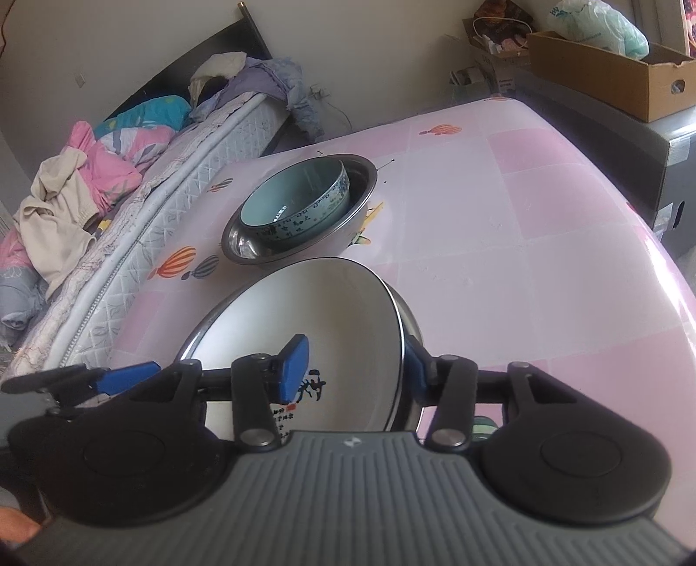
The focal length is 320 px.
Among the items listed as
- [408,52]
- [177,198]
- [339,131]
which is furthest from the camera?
[339,131]

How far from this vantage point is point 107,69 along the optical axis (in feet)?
4.87

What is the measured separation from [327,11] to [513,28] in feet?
3.04

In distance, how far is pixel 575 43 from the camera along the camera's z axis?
0.42 meters

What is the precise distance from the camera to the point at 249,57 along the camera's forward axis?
4.858 feet

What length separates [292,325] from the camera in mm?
184

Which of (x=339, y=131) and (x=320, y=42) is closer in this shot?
(x=320, y=42)

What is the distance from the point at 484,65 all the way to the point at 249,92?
1.07 m

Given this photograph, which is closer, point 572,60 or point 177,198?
point 572,60

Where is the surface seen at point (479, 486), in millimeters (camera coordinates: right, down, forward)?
(21, 37, 42)

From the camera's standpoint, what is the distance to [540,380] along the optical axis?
0.241 ft

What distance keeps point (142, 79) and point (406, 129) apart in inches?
84.31

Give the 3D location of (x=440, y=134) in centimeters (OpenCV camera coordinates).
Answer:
(11.6, -17.3, 39.7)

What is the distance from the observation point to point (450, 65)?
1.40 metres

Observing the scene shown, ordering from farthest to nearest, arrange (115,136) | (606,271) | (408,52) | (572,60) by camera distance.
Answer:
1. (408,52)
2. (115,136)
3. (572,60)
4. (606,271)

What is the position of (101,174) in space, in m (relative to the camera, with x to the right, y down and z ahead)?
(-0.849, -0.306, 0.822)

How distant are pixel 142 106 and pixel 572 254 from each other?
6.235 ft

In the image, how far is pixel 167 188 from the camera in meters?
0.78

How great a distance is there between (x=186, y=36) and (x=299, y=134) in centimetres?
100.2

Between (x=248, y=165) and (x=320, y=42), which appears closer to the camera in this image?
(x=248, y=165)

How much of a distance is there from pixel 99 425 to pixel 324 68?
1853 millimetres

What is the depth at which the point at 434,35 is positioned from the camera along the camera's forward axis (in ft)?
4.29

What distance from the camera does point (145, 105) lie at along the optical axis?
1315mm
